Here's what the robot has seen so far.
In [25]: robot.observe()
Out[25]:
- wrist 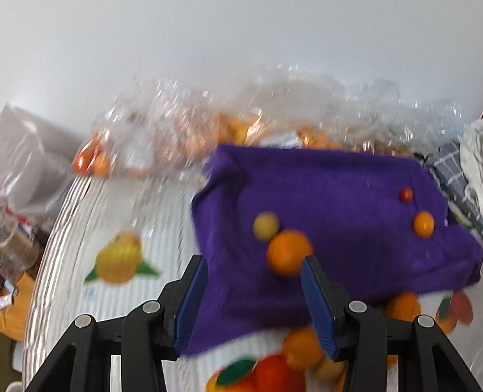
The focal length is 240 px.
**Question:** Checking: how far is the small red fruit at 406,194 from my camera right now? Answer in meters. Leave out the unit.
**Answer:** 0.286

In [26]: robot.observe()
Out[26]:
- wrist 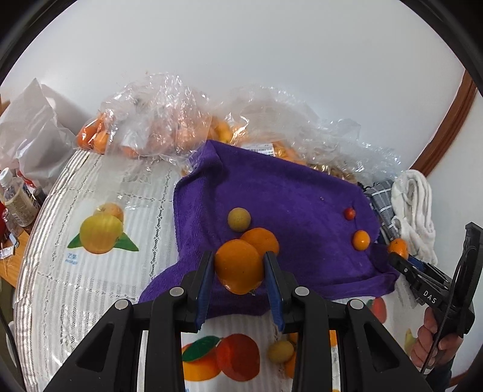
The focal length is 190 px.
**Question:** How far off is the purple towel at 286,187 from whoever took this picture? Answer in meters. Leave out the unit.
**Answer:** 0.300

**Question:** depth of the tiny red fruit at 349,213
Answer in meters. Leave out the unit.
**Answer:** 0.295

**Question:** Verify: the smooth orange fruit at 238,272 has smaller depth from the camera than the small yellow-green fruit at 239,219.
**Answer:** yes

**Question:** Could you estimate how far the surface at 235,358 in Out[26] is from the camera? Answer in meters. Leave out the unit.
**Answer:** 0.132

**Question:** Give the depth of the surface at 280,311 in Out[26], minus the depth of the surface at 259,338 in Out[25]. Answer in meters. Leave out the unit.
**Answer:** -0.109

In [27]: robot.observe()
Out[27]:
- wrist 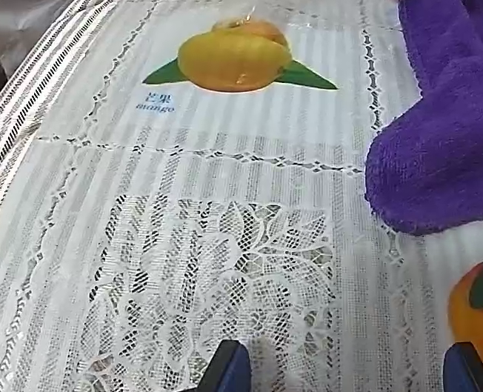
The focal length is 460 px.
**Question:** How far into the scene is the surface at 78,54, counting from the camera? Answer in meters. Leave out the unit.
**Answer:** 0.220

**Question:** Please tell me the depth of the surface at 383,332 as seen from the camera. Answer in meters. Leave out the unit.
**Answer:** 0.131

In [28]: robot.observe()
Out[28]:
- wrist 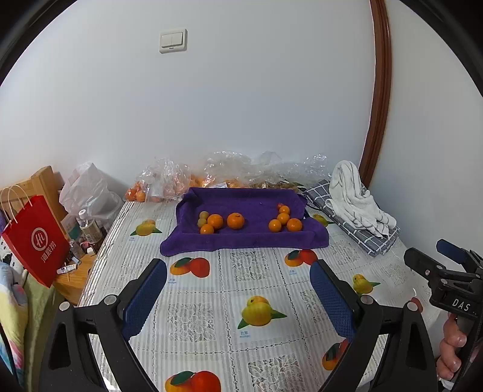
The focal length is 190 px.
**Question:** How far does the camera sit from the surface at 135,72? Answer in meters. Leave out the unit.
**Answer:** 0.418

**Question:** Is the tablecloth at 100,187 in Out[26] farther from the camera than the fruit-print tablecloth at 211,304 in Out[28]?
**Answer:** no

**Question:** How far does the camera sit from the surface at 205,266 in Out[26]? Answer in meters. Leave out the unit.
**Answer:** 0.097

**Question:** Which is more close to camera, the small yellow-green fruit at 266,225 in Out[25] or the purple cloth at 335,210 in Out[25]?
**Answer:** small yellow-green fruit

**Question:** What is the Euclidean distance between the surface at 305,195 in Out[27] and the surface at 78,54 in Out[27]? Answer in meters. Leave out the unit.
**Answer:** 0.143

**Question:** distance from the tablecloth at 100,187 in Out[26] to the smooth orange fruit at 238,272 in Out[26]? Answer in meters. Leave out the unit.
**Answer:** 0.210

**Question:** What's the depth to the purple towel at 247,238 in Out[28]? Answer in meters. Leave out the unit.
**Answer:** 0.402

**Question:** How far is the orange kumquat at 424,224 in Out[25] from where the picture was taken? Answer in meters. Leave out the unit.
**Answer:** 0.239

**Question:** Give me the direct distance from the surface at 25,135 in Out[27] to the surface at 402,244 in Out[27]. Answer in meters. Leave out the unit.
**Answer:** 0.160

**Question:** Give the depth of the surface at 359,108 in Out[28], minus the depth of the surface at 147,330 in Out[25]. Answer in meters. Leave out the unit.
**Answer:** 0.491

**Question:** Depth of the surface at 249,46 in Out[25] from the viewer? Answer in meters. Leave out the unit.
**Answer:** 0.321

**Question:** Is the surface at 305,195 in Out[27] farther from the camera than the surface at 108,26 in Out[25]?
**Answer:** no

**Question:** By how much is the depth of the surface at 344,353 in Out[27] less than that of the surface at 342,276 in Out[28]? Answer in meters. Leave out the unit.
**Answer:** 0.220

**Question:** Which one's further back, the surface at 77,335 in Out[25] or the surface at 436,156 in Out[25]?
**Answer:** surface at 436,156 in Out[25]

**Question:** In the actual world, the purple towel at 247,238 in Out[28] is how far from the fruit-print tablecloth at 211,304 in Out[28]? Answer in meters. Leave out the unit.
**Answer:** 0.166

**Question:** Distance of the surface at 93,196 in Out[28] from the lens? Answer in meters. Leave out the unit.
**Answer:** 0.492

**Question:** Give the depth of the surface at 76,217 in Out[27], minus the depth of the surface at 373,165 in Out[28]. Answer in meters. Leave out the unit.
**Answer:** -0.489

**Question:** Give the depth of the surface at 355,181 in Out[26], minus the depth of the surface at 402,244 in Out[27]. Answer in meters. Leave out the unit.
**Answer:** 0.235

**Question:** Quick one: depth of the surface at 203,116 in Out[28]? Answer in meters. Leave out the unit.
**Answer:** 0.549

